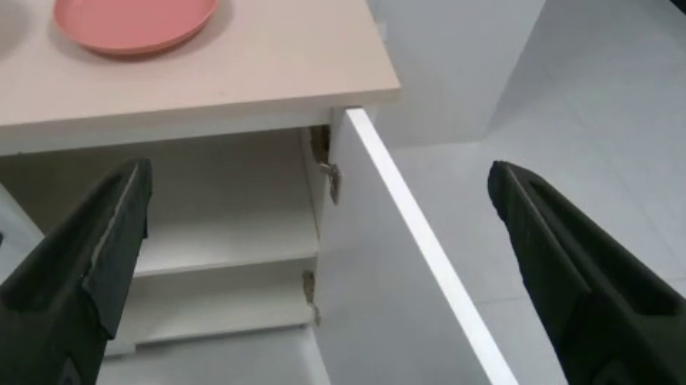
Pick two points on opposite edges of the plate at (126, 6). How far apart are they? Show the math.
Physical size ≈ 16.1 cm
Edges: (54, 6), (216, 6)
Size in the image = 216 - 54 = 162 px
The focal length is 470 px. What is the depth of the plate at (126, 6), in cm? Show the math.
Depth = focal length · physical size / size in the image = 470 · 16.1 / 162 = 46.7 cm
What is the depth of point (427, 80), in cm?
123.0
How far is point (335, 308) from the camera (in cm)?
71.6
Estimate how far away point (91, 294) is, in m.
0.084
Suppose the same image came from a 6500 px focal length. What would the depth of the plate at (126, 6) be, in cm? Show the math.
Depth = focal length · physical size / size in the image = 6500 · 16.1 / 162 = 646.0 cm
